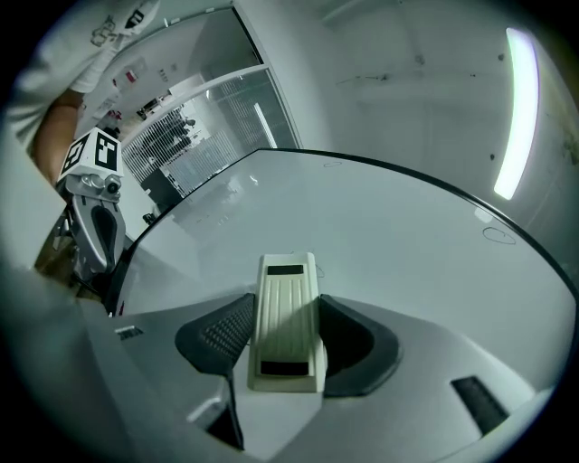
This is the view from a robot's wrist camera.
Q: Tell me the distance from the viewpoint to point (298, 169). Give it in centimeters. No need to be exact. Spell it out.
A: thirty-four centimetres
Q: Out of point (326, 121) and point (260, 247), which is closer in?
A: point (260, 247)
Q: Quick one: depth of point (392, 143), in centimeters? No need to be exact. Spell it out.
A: one hundred fifty-five centimetres
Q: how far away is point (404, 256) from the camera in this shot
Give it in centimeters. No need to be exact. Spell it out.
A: twelve centimetres
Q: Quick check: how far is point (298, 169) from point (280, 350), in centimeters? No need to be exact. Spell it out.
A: thirty-six centimetres
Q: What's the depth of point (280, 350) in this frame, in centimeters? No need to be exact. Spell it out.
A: eight centimetres
